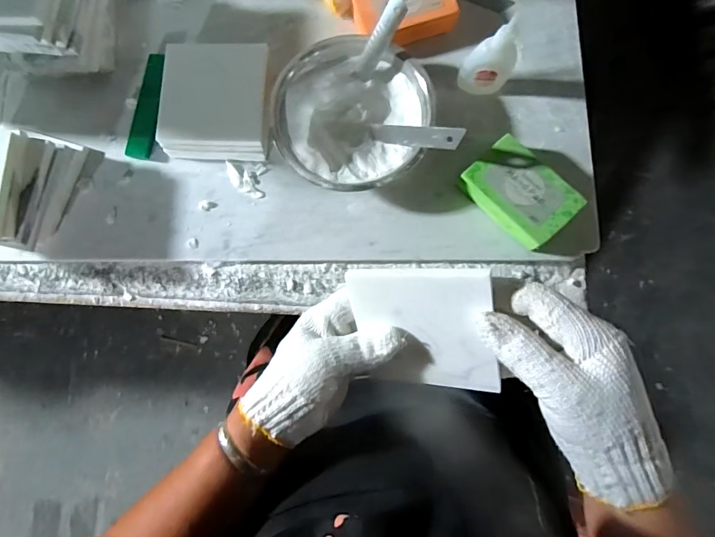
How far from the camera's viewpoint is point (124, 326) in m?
1.127

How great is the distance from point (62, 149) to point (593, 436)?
0.483 metres

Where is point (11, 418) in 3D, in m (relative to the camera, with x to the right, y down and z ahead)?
(-0.995, 0.429, 1.099)

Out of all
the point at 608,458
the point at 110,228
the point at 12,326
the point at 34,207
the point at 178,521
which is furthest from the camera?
the point at 12,326

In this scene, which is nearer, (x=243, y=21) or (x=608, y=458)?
(x=608, y=458)

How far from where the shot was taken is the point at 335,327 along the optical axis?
1.073 ft

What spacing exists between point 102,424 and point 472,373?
1.215m

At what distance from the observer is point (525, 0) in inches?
16.74

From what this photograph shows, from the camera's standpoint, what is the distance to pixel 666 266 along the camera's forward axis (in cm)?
123.9

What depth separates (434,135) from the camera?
353 millimetres

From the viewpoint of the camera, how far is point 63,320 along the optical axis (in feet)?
3.756

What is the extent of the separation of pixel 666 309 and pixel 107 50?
1421 mm

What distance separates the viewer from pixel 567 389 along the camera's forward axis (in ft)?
0.841

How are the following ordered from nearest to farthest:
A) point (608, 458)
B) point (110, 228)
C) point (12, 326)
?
1. point (608, 458)
2. point (110, 228)
3. point (12, 326)

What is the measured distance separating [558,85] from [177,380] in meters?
1.156

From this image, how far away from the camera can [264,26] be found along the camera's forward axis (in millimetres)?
410

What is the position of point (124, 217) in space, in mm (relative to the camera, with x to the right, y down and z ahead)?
(-241, -53, 394)

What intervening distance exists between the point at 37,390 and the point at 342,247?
4.032 ft

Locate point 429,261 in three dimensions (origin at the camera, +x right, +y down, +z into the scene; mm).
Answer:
(66, -9, 404)

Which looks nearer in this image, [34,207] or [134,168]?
[34,207]

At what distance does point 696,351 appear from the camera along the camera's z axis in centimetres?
122.5

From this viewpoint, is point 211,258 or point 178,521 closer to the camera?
point 178,521

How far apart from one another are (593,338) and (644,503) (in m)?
0.096
